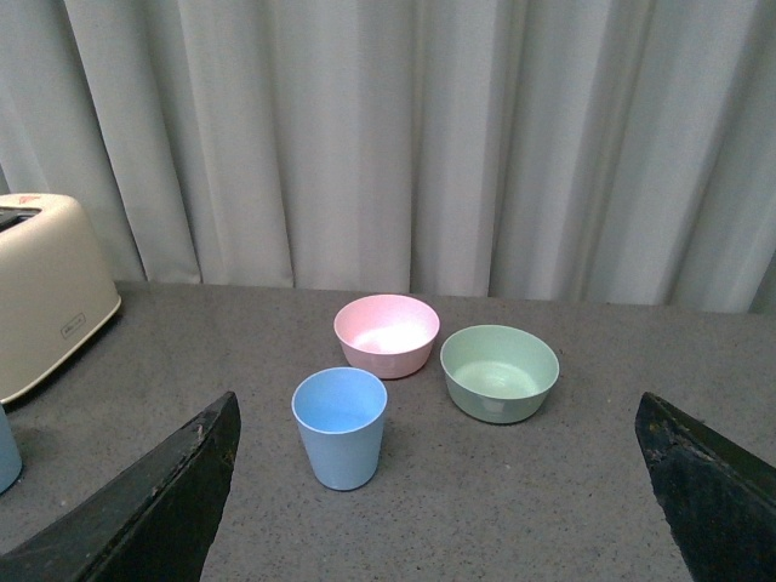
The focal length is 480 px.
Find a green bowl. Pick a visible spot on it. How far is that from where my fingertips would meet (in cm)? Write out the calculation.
Where the fingertips would meet: pixel (426, 405), depth ≈ 10.0 cm
Green bowl: pixel (497, 370), depth ≈ 53.7 cm
Ahead = object depth - fingertip depth = 53.7 - 10.0 = 43.7 cm
Right of the fingertips ≈ 11.4 cm
Down from the fingertips ≈ 5.9 cm
Straight-line distance = sqrt(ahead^2 + right^2 + down^2) = sqrt(43.7^2 + 11.4^2 + 5.9^2) = 45.5 cm
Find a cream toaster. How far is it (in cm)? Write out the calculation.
Pixel: (49, 304)
Opposite edges: (60, 195), (60, 364)
Span in the image = 364 - 195 = 169 px
True span ≈ 19.5 cm
Distance from the camera = focal length * true span / span in the image = 480 * 19.5 / 169 = 55.4 cm
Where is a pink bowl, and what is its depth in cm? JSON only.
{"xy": [386, 334], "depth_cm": 60.0}
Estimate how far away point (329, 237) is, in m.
0.665
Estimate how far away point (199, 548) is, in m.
0.083
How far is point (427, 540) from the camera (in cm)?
37.0
